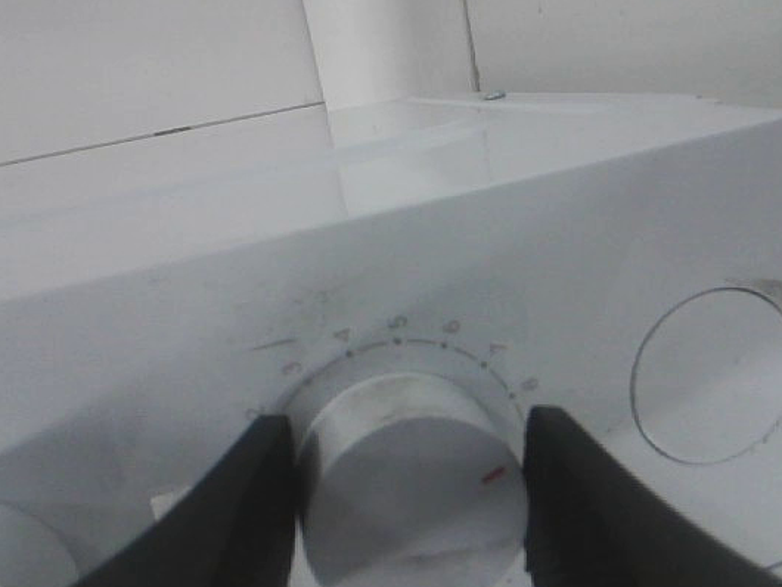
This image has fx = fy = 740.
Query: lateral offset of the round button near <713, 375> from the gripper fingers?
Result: About 2.3 in right.
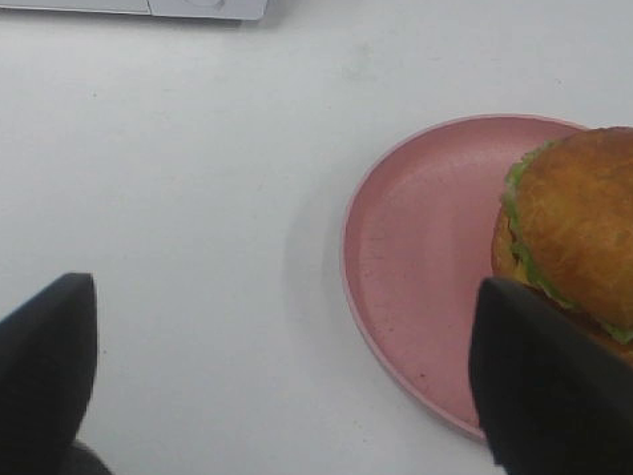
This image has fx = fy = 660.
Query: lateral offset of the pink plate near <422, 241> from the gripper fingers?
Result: About 3.3 in right.
